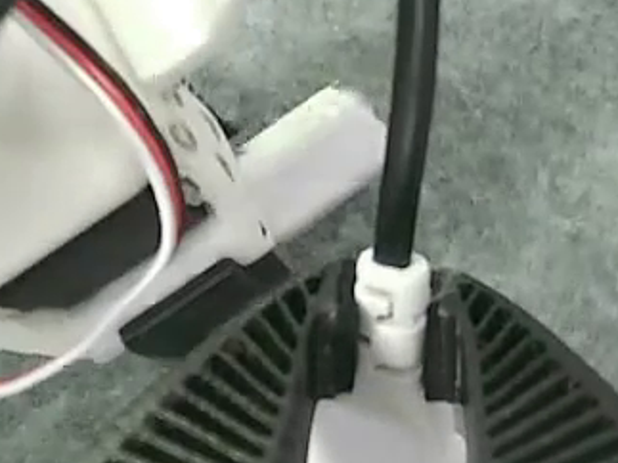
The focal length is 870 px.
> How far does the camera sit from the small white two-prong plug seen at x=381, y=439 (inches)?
I'd estimate 5.5 inches.
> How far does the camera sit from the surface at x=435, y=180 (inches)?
I'd estimate 9.4 inches.
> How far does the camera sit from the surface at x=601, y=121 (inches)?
I'd estimate 9.2 inches.
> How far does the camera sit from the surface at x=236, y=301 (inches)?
I'd estimate 6.3 inches.
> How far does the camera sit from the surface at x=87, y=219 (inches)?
I'd estimate 5.3 inches.
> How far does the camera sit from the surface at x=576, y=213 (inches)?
I'd estimate 9.0 inches.
